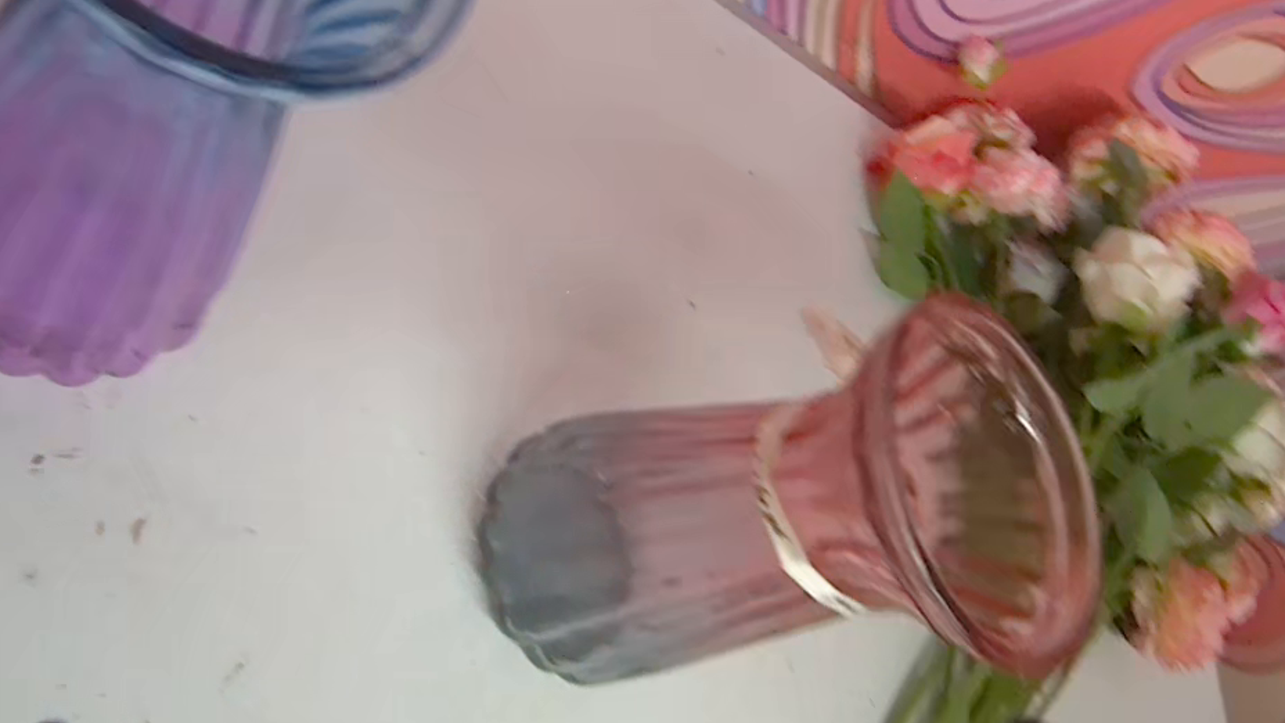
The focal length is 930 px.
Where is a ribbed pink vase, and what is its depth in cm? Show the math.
Position in the image: (687, 531)
Edge pixels: (488, 492), (1089, 484)
Size in pixels = sqrt((1089 - 488)^2 + (492 - 484)^2) = 601 px
Real size ≈ 21.6 cm
Depth = focal length * real size / size in pixels = 930 * 21.6 / 601 = 33.4 cm
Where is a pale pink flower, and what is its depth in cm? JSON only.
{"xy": [1213, 243], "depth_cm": 63.4}
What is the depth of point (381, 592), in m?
0.373
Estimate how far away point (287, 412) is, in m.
0.374
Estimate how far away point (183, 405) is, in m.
0.352
